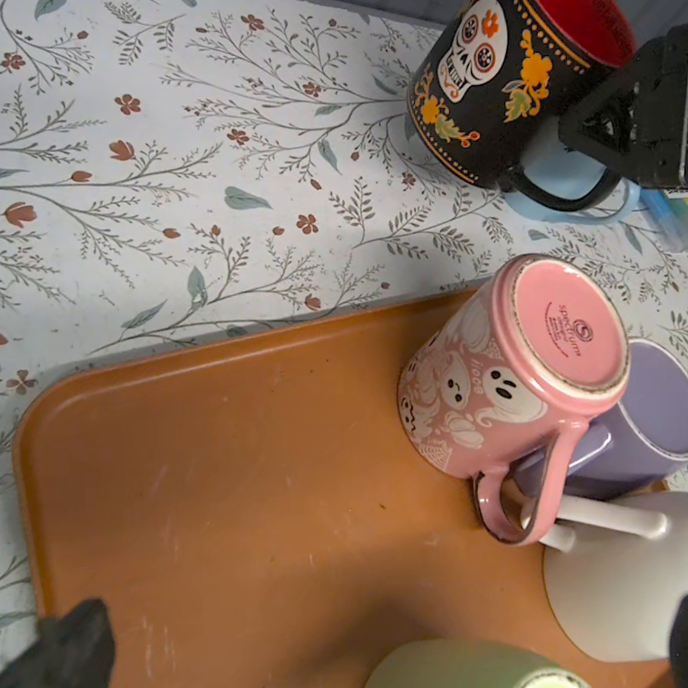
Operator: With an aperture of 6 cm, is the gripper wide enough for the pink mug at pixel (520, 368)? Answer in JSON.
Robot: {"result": false}
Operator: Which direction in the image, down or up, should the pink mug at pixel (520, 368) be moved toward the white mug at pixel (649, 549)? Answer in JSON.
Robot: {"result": "down"}
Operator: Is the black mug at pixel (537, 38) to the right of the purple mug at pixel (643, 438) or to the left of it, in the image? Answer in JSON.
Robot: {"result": "left"}
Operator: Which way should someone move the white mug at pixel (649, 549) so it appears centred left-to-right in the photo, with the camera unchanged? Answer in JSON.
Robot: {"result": "left"}
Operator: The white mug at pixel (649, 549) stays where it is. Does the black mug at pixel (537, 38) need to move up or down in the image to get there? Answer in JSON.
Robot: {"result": "down"}
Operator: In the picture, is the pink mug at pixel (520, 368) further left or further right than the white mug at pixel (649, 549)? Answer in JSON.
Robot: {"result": "left"}
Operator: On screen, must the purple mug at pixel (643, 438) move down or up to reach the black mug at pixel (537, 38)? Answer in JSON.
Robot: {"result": "up"}
